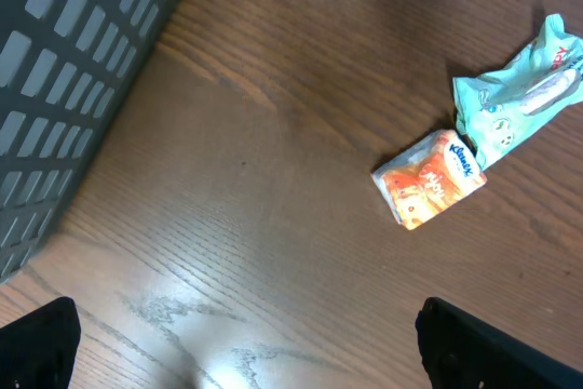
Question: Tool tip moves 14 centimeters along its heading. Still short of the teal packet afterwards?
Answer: Yes.

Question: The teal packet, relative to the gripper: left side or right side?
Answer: I'd say right.

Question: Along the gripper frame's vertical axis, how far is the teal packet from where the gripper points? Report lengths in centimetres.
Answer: Approximately 2.0 centimeters up.

